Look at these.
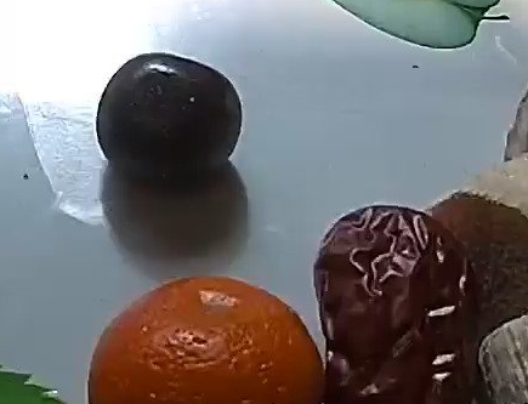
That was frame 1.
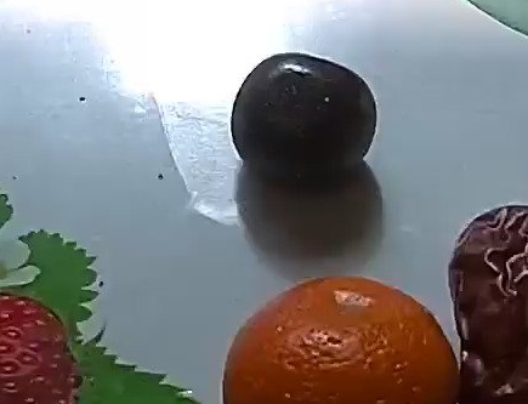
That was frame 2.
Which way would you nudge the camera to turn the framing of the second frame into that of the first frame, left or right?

right

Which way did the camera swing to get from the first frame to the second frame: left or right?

left

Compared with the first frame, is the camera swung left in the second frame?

yes

